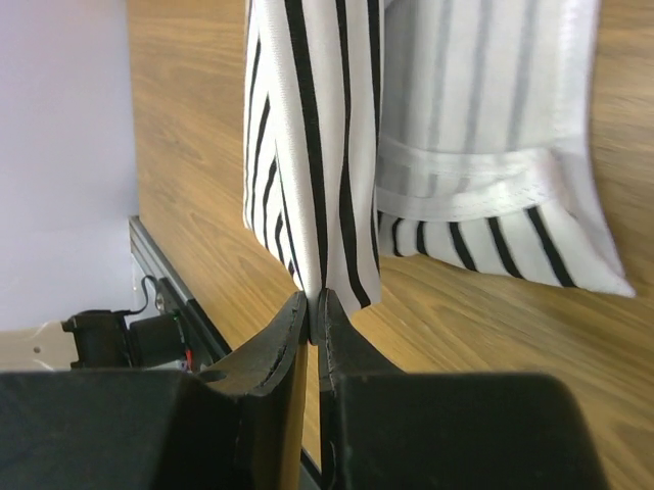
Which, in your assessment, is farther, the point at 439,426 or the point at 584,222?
the point at 584,222

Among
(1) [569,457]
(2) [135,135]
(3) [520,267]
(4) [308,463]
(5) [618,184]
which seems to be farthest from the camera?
(2) [135,135]

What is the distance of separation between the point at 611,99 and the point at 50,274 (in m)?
0.80

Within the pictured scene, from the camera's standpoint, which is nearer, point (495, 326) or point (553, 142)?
point (553, 142)

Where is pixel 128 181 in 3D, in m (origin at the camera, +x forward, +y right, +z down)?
(0.684, -0.342, -0.114)

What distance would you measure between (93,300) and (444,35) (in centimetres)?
78.1

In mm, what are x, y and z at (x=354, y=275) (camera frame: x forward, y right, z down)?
(156, 10, 11)

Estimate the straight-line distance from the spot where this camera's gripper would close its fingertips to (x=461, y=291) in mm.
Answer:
67

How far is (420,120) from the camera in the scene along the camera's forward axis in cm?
16.6

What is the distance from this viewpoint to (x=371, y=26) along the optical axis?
13.4 centimetres

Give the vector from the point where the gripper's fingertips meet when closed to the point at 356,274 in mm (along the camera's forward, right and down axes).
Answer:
(7, 16, -9)

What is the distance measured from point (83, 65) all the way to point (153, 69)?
0.619 ft

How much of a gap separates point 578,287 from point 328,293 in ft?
0.27

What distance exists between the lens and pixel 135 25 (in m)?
0.50

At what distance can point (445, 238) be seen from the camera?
167 millimetres

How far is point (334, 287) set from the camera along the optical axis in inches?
5.94

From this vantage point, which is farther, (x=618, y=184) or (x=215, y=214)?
(x=215, y=214)

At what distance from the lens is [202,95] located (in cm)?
36.6

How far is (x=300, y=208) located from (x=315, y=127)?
2.6cm

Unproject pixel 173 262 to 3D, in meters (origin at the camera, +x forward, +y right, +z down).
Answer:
(0.558, -0.216, 0.021)

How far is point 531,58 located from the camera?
12.9 cm

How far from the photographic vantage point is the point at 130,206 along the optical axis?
27.79 inches

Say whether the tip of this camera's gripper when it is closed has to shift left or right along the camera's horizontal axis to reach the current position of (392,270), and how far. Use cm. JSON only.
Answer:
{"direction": "right", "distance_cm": 3.8}

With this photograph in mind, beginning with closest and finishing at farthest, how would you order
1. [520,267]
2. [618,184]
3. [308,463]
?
[308,463] < [618,184] < [520,267]

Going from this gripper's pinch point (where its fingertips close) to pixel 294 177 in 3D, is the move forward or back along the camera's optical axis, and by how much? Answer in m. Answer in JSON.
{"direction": "back", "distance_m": 0.022}

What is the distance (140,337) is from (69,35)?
0.43 metres

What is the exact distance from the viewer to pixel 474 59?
144mm
